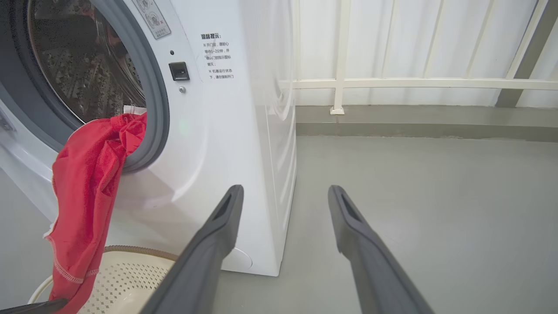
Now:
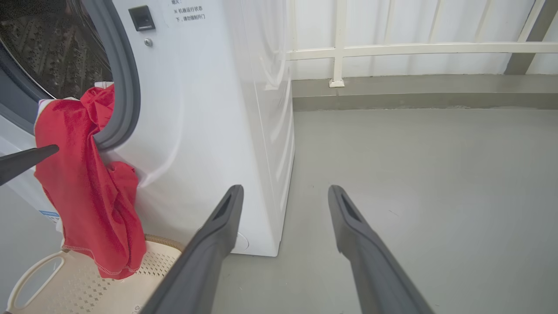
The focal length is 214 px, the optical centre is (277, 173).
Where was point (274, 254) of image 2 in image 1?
[276, 273]
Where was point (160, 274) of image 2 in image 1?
hidden
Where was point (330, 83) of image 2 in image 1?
[331, 111]
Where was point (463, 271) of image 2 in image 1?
[453, 296]
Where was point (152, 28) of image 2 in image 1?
[187, 79]
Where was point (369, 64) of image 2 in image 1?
[367, 94]
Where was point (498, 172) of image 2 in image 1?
[487, 201]
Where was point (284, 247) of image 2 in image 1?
[285, 268]
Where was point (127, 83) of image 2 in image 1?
[159, 119]
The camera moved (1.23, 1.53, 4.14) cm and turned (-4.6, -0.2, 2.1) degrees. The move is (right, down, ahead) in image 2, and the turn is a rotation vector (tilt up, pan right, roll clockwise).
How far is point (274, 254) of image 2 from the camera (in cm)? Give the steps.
Same point in image 1: (276, 273)
Lens distortion: small
Without the rotation = (276, 273) rotated by (4.6, 0.2, -2.1) degrees = (280, 253)
Disparity in x = 280 − 274 = 6 px, too small to triangulate
Depth by eye ≈ 45.2 cm
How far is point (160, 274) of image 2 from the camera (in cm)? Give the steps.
Same point in image 1: hidden, so can't triangulate
Depth by eye ≈ 46.6 cm
